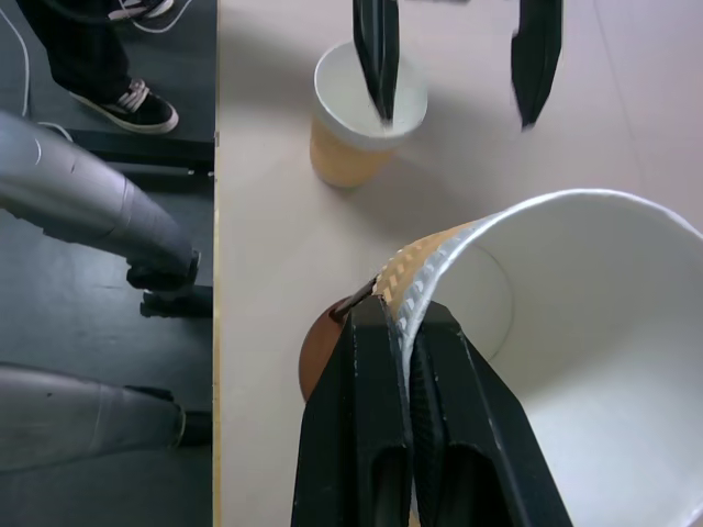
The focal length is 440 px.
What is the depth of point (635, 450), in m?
0.10
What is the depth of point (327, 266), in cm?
31.9
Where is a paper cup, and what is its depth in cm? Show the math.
Position in the image: (353, 143)
Opposite edges: (313, 112), (421, 119)
Size in the image = √((421 - 313)² + (119 - 112)²) = 108 px
Actual size ≈ 6.6 cm
Distance from the camera = focal length · actual size / size in the image = 440 · 6.6 / 108 = 26.9 cm
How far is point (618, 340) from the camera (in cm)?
11.4
